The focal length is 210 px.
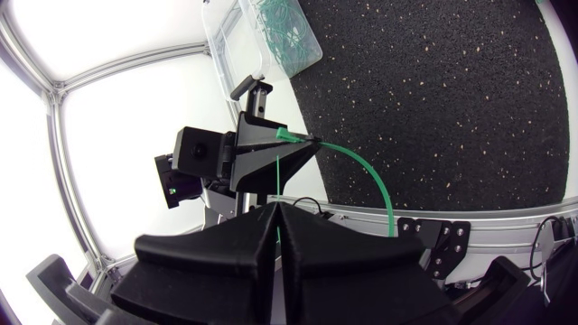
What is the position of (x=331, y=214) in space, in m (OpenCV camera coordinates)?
(0.134, 0.163, 0.510)

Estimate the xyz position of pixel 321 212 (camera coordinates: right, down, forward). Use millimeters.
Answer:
(111, 162, 528)

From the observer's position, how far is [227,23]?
44.6cm

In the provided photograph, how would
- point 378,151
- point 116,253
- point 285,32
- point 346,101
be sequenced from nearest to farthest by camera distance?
point 285,32 < point 378,151 < point 346,101 < point 116,253

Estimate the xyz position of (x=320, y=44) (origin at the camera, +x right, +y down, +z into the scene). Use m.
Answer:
(0.086, -0.234, 0.398)

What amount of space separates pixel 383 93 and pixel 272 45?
0.213 metres

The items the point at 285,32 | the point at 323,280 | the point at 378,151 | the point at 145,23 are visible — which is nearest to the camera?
the point at 323,280

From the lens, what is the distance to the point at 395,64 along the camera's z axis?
28.8 centimetres

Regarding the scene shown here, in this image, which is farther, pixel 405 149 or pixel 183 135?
pixel 405 149

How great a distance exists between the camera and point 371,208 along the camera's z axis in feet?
1.400

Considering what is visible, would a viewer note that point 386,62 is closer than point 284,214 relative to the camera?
No

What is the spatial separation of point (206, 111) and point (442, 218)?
83.2 centimetres

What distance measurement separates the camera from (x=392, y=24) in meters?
0.259

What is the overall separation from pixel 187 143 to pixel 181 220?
2.105 ft

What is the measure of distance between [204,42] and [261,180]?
2.677ft

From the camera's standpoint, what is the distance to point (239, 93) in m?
0.378

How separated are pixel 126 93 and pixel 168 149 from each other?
0.287 metres

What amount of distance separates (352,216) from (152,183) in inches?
26.50

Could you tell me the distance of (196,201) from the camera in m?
0.730

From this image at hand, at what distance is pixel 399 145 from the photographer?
1.096ft

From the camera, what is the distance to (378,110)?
34.7cm

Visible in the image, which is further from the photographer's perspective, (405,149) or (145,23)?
(145,23)

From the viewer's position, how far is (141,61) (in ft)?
1.983
